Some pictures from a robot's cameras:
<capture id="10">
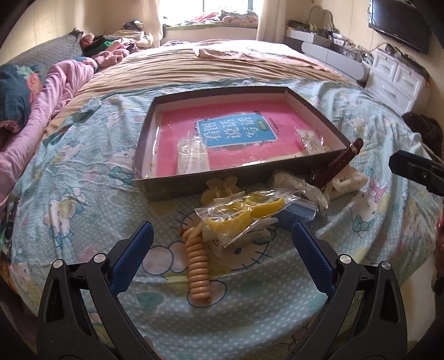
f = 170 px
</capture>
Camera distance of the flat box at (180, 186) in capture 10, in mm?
Maybe 176 millimetres.
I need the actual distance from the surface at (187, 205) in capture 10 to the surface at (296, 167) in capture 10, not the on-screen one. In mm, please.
Around 138 millimetres.
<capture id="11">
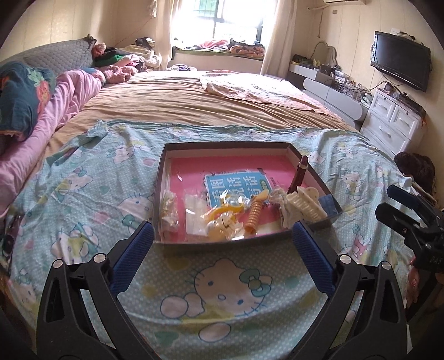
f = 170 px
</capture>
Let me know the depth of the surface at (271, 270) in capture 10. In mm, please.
That's 132 millimetres.
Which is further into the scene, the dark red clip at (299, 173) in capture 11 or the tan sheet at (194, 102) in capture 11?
The tan sheet is the more distant one.
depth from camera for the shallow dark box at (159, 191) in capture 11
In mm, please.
Around 255 millimetres.
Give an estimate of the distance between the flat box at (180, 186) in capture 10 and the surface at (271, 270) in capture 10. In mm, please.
They're about 123 millimetres apart.
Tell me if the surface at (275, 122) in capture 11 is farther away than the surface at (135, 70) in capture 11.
no
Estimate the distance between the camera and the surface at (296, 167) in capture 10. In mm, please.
Roughly 197 millimetres from the viewpoint.
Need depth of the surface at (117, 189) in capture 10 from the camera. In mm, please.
Roughly 198 millimetres.
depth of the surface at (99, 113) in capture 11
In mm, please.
569 millimetres, roughly.
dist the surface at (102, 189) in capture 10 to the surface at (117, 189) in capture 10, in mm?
Estimated: 26 millimetres.
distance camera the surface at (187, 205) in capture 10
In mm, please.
That's 186 millimetres.
